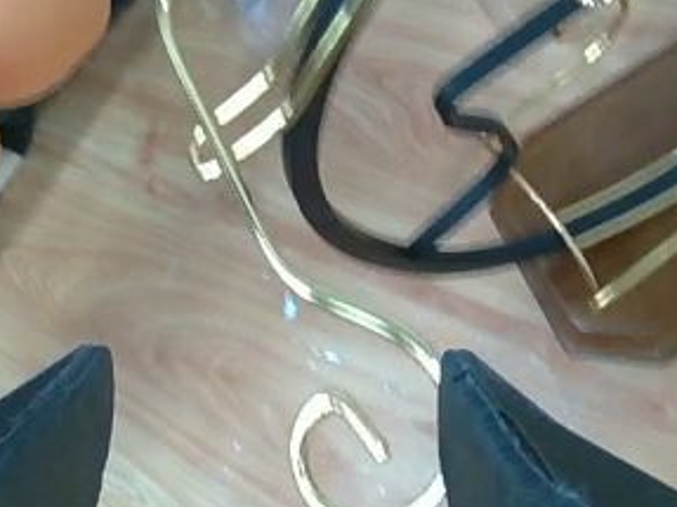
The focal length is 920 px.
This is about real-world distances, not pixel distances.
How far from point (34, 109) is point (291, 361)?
0.977 ft

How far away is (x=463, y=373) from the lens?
134mm

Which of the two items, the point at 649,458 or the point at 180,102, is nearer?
the point at 649,458

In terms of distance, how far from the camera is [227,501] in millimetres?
531

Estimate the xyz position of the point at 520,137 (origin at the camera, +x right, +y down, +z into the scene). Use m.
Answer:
(0.099, -0.063, 0.504)

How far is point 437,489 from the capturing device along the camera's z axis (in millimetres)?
464

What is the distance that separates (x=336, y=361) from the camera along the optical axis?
52.3cm

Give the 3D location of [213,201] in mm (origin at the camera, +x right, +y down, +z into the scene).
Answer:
(-81, -33, 591)

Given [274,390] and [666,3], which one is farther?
[274,390]

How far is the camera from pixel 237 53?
613mm

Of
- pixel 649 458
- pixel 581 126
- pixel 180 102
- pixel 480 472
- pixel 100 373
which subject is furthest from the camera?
pixel 180 102

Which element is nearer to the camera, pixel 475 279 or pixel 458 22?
pixel 475 279

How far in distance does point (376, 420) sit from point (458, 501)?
37.5cm

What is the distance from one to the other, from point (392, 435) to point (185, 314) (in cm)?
16.1

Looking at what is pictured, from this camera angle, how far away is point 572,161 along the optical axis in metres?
0.476

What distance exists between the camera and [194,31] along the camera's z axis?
63.5 centimetres

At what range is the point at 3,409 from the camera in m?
0.114

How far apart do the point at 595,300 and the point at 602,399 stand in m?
0.048

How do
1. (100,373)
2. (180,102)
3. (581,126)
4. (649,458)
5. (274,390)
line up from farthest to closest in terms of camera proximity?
(180,102) > (274,390) > (581,126) > (649,458) > (100,373)

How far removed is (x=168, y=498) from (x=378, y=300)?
177 millimetres

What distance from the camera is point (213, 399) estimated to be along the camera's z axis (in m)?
0.553

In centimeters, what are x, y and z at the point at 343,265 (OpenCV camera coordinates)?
(0.2, 0.7, 53.6)

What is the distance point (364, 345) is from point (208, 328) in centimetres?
10.8
